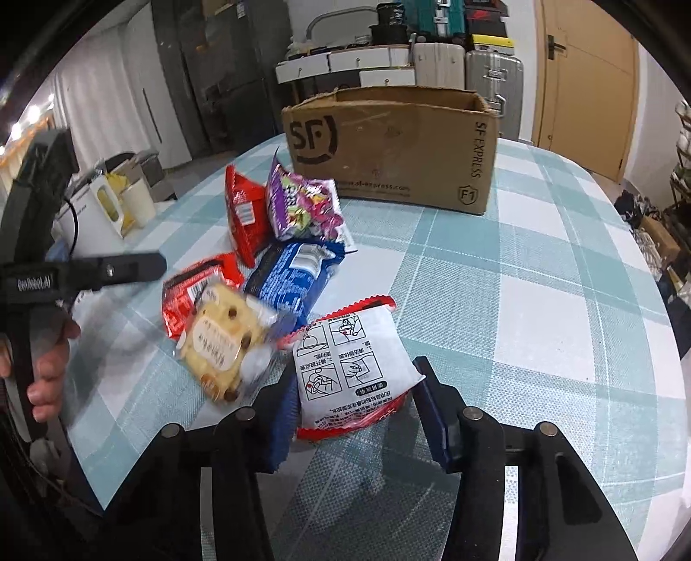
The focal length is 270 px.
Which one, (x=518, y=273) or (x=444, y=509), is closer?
(x=444, y=509)

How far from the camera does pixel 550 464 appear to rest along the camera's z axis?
0.154 feet

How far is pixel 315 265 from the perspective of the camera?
16.5cm

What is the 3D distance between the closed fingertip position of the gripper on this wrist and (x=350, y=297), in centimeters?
6.1

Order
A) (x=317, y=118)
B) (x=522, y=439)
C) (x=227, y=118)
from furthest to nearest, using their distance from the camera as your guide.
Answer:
1. (x=227, y=118)
2. (x=317, y=118)
3. (x=522, y=439)

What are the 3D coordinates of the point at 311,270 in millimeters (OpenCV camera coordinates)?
(-29, -17, 161)

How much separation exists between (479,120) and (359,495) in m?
0.25

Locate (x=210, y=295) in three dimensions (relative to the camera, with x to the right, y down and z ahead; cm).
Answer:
(-9.1, -0.2, 14.6)

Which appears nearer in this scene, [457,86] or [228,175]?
[228,175]

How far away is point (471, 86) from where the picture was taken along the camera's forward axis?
3.480 ft

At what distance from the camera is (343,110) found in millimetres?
185

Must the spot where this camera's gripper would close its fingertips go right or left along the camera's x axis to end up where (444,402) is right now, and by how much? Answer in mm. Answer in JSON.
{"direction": "right", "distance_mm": 28}

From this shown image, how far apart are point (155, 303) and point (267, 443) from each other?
0.723 feet

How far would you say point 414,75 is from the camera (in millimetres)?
1138

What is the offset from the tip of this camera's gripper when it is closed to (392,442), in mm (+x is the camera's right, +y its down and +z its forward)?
(16, 33, -15)

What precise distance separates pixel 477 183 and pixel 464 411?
196 millimetres

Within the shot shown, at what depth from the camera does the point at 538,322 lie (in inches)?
5.65

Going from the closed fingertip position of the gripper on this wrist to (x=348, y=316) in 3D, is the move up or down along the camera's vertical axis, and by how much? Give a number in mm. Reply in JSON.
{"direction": "up", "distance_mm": 29}

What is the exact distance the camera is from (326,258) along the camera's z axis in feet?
0.57

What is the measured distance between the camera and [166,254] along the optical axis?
0.836ft

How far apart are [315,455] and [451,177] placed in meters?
0.23

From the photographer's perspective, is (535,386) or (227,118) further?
(227,118)

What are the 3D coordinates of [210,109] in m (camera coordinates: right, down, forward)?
(-1.356, -1.741, 1.692)

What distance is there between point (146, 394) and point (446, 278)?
0.775 ft

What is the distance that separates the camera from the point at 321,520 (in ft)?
0.30

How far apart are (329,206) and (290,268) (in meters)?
0.07

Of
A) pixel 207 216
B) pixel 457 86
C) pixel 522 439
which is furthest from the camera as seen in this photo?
pixel 457 86
